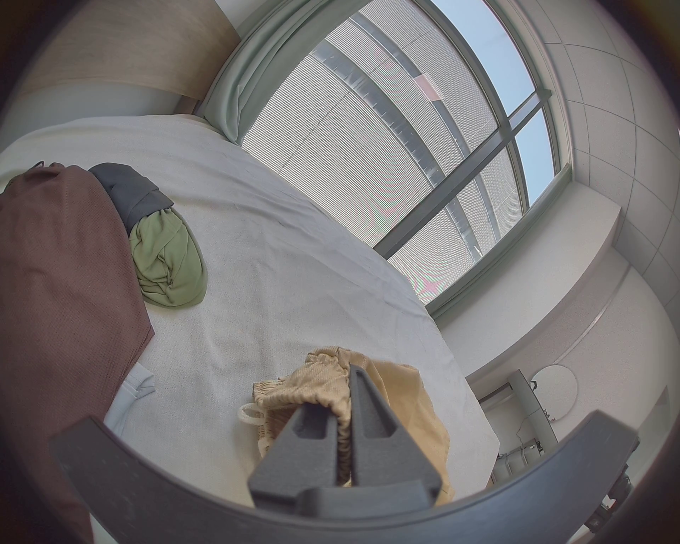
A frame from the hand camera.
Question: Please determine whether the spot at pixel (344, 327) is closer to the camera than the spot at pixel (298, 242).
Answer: yes

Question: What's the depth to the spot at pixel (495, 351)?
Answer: about 1352 millimetres

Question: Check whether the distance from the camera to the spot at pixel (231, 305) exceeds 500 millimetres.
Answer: no

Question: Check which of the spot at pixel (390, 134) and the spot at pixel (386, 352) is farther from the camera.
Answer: the spot at pixel (390, 134)

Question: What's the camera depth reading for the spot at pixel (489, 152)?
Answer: about 1037 millimetres

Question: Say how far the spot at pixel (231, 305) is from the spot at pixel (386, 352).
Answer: about 381 millimetres

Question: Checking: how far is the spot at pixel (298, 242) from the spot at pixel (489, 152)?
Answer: about 1659 millimetres

